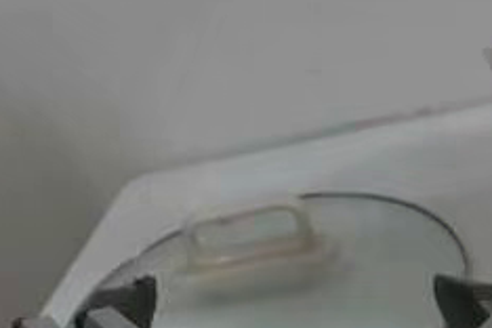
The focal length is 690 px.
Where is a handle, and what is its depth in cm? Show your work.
Position in the image: (215, 255)
Edge pixels: (188, 247), (309, 222)
Apparent span = √((309 - 188)² + (247 - 222)²) = 124 px
Physical span ≈ 8.5 cm
Distance = focal length × physical span / apparent span = 690 × 8.5 / 124 = 47.3 cm
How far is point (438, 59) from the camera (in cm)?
72.9
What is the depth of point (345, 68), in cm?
74.1
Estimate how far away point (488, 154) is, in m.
0.610
